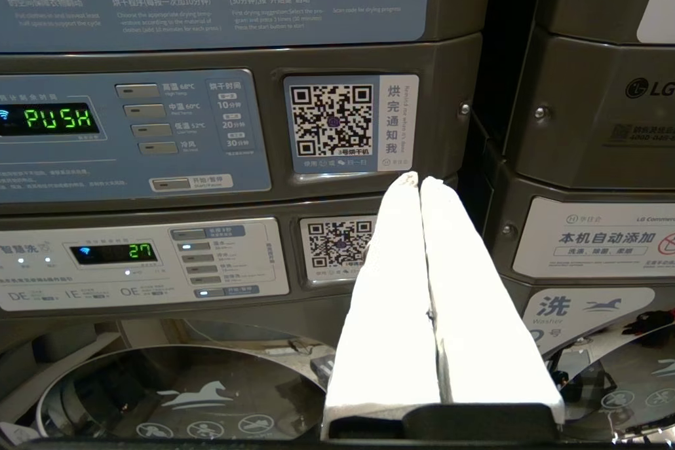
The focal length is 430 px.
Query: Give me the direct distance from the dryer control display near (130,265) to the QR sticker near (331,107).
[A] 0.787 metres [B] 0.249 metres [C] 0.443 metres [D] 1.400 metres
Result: B
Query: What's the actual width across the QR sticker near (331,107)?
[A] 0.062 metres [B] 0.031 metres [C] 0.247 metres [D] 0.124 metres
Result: A
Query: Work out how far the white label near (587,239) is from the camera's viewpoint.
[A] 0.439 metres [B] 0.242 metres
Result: A
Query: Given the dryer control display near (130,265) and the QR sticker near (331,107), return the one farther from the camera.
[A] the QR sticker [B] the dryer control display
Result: B
